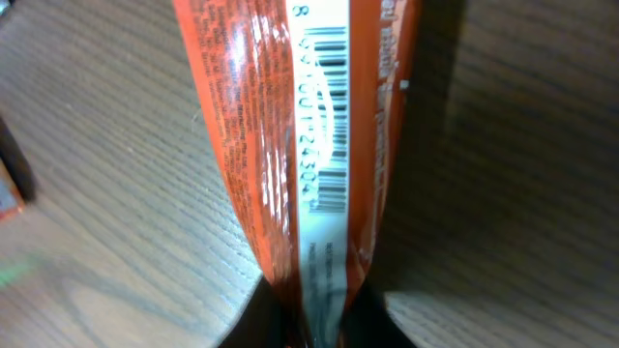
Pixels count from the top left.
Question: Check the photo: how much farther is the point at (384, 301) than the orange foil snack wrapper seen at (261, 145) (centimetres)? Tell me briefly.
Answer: The gap is 2.8 cm.

